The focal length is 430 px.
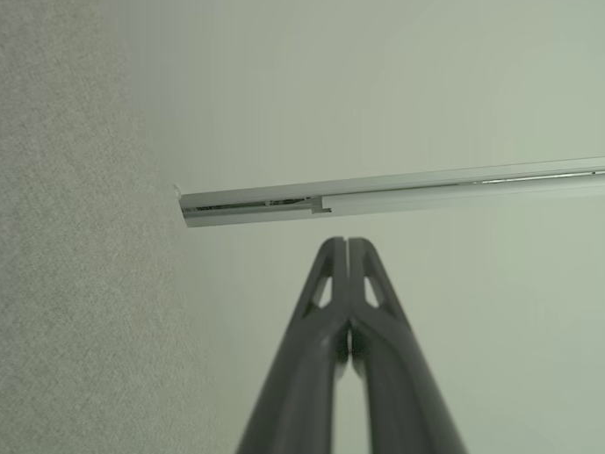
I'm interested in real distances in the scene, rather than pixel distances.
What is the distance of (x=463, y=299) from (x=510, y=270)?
116 mm

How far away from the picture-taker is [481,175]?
2.477 feet

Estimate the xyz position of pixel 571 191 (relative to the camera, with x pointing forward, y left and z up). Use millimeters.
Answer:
(745, -499, 65)

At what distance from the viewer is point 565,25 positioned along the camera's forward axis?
2.038ft

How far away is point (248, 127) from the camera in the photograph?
29.05 inches

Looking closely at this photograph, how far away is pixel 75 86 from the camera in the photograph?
28.3cm

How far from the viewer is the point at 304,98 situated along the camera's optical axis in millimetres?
707

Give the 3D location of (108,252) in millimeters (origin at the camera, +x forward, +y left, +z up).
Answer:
(295, 124, -16)

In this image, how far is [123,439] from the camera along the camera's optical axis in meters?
0.283

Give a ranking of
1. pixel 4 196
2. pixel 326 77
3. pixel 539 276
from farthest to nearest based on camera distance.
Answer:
pixel 539 276, pixel 326 77, pixel 4 196

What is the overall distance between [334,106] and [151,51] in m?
0.294

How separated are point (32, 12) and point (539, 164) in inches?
29.67

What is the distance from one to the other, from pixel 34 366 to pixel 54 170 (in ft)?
0.336

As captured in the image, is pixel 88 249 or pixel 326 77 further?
pixel 326 77

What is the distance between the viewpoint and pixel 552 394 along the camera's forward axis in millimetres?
1010

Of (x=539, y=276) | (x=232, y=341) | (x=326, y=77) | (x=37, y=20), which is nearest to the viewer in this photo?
(x=37, y=20)

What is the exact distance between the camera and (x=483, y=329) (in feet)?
3.005

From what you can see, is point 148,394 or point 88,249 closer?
point 88,249

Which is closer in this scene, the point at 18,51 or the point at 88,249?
the point at 18,51

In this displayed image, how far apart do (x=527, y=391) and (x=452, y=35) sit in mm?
854

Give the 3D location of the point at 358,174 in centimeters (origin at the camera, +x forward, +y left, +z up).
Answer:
(77.0, -10.2, 9.5)

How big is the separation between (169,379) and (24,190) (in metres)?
0.197

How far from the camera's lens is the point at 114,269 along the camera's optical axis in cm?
29.8
